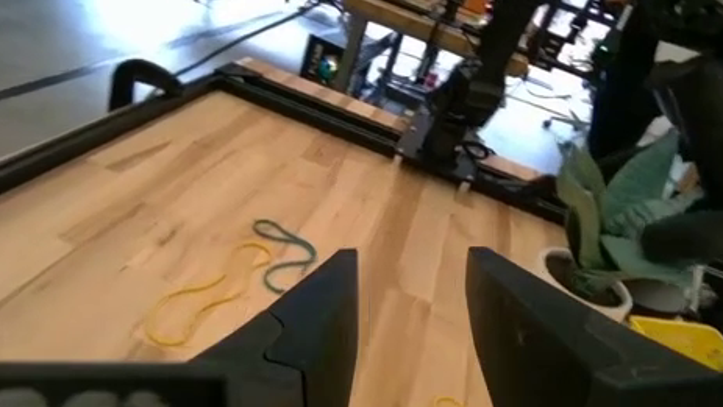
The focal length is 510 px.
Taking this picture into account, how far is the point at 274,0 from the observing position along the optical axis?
481.3 centimetres

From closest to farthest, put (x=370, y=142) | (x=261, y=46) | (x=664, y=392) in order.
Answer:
1. (x=664, y=392)
2. (x=370, y=142)
3. (x=261, y=46)

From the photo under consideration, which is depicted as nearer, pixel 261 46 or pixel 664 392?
pixel 664 392

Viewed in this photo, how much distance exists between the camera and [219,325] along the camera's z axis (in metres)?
0.41

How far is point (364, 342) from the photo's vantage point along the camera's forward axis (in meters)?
0.45

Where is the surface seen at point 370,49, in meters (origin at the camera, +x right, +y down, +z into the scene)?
(0.051, -0.820, 2.652)

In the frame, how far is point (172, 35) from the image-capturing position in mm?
3411

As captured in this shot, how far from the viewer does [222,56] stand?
10.885ft

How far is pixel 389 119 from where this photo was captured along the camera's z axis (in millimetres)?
907

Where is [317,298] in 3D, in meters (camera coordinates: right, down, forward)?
(-0.007, 0.015, 0.080)

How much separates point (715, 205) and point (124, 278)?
1.573ft

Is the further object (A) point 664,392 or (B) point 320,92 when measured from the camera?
(B) point 320,92

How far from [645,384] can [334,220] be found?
21.31 inches

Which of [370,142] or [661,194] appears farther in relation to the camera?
[370,142]

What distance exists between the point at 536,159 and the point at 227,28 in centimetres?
250.6

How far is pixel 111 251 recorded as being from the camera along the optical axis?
0.44 metres

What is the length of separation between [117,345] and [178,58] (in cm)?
306.0

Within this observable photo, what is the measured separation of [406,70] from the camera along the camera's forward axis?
3.31 meters

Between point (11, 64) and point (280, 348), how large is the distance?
2.96 meters

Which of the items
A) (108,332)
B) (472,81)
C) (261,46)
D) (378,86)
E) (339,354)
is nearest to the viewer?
(339,354)

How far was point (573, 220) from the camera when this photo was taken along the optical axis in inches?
18.59

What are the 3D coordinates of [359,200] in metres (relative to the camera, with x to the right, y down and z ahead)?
(-0.002, -0.004, 0.644)

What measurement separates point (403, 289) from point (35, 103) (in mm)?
2277
